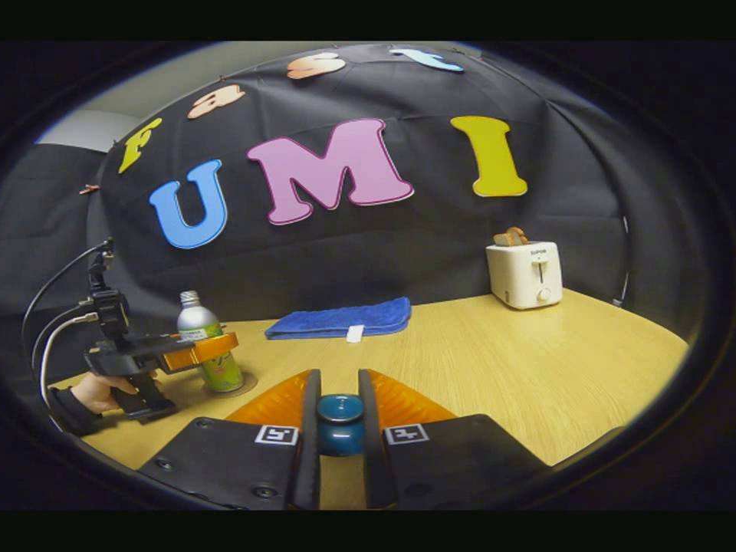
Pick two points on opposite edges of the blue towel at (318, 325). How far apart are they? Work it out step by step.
True size: about 36.1 cm
Opposite edges: (265, 333), (410, 313)
Apparent size = sqrt((410 - 265)^2 + (333 - 313)^2) = 146 px
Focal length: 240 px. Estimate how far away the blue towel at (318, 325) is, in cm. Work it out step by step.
Depth = focal length * true size / apparent size = 240 * 36.1 / 146 = 59.3 cm
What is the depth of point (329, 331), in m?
0.549
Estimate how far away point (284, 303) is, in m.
0.709
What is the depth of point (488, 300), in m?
0.542
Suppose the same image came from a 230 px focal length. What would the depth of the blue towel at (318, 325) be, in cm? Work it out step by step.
Depth = focal length * true size / apparent size = 230 * 36.1 / 146 = 56.9 cm
